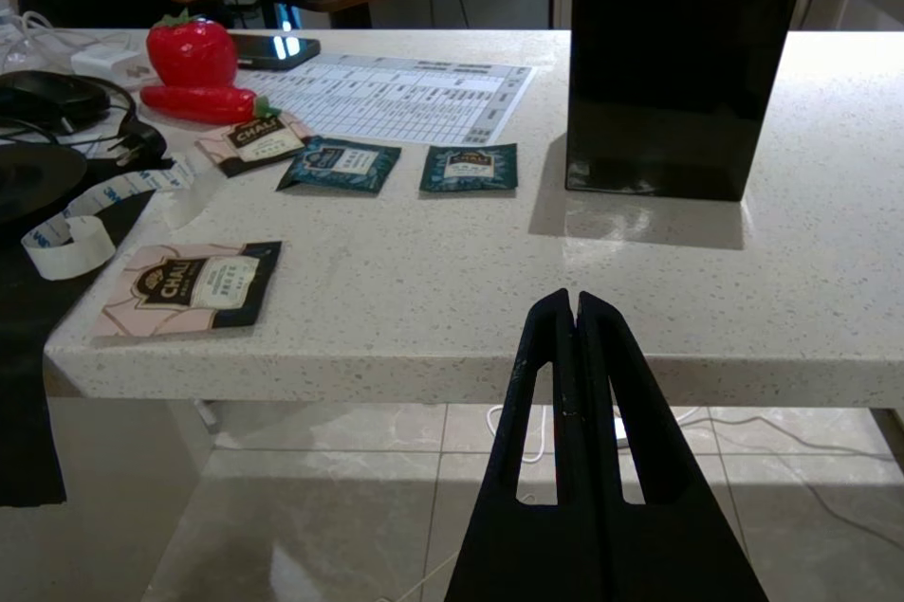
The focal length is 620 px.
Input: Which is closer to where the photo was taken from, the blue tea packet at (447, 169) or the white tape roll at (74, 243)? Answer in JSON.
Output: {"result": "white tape roll"}
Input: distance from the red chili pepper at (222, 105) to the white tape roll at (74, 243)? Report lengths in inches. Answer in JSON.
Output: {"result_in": 9.2}
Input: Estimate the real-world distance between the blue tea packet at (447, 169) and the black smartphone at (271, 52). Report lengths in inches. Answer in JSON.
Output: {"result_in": 14.6}
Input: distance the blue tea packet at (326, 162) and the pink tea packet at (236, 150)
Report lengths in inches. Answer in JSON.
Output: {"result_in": 3.6}
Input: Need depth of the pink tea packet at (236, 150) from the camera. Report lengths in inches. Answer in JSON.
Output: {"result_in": 20.6}
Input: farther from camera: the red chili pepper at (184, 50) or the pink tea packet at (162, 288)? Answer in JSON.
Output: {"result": "red chili pepper"}
